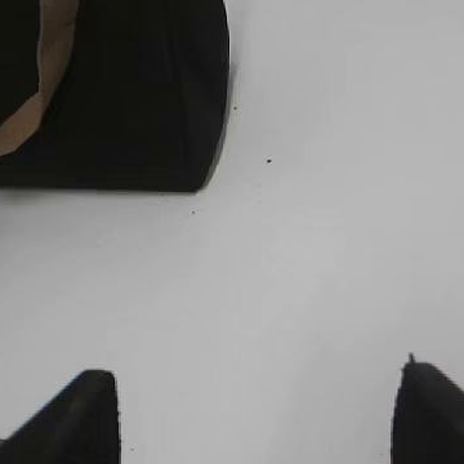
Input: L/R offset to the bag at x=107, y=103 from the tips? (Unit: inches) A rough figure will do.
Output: It's 3 inches to the left.
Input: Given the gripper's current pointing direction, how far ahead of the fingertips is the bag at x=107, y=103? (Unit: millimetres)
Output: 314 millimetres or so.
